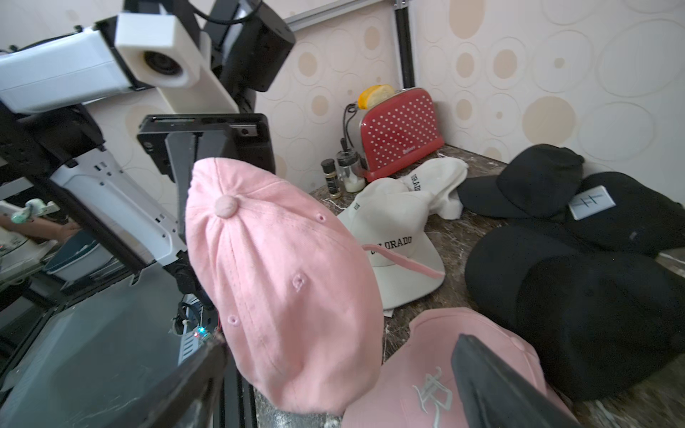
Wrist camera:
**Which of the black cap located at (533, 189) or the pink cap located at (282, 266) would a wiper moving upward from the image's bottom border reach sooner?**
the pink cap

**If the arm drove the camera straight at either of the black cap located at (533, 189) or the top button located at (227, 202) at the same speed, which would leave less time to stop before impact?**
the top button

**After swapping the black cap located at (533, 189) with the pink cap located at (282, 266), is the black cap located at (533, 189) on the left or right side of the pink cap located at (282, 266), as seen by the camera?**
left

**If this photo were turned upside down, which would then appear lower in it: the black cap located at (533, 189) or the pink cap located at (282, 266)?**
the black cap

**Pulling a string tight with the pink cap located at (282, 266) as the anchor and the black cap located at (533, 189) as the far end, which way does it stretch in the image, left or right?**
right

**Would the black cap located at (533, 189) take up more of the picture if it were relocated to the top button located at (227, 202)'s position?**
yes

